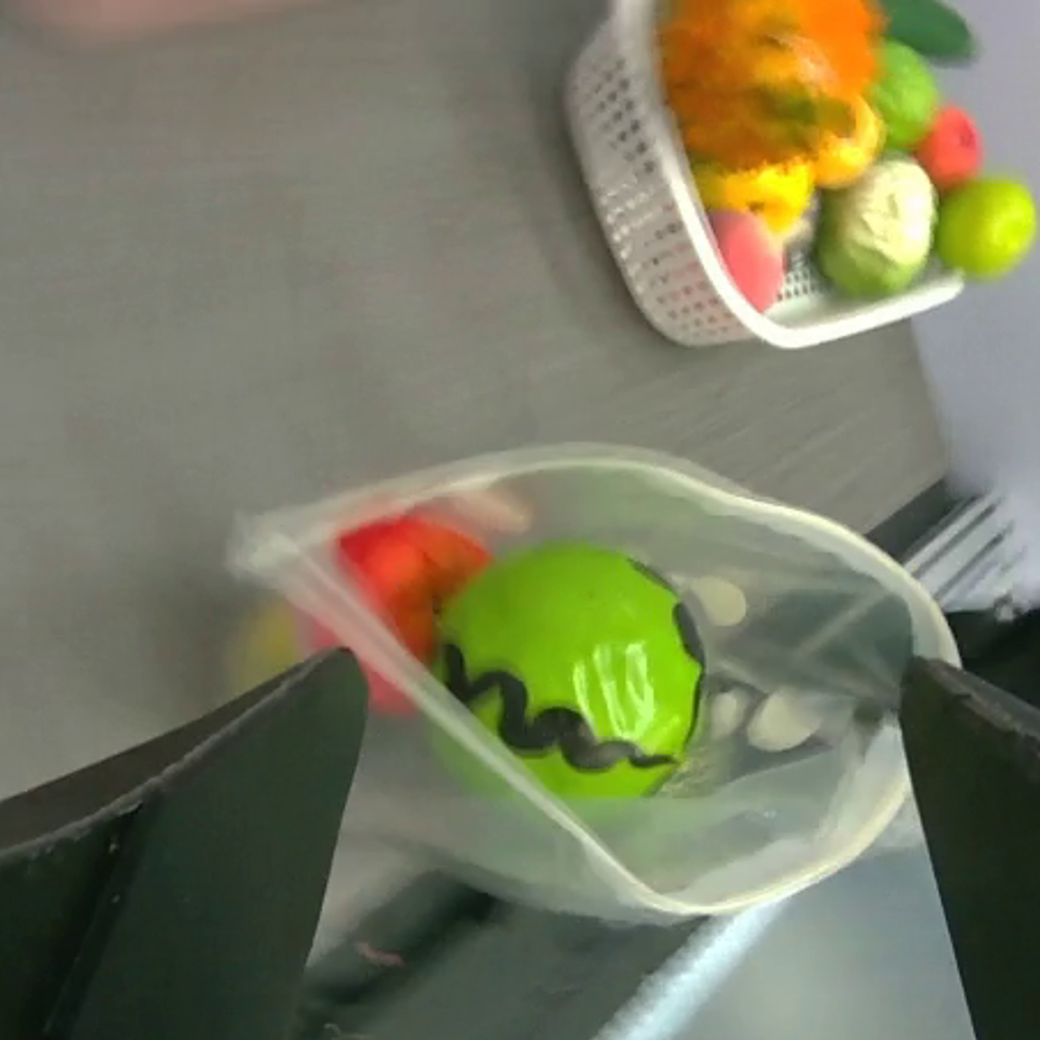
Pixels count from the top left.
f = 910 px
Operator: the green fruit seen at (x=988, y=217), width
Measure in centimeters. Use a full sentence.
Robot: The green fruit seen at (x=988, y=217) is approximately 7 centimeters in width.
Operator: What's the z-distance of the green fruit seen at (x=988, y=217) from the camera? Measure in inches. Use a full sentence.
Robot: The z-distance from the camera to the green fruit seen at (x=988, y=217) is 25 inches.
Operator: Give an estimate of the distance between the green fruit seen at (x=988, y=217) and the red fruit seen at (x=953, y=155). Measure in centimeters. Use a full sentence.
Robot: The distance from the green fruit seen at (x=988, y=217) to the red fruit seen at (x=953, y=155) is 6 centimeters.
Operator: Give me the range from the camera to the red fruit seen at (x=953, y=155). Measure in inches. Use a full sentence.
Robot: The red fruit seen at (x=953, y=155) has a depth from the camera of 26 inches.
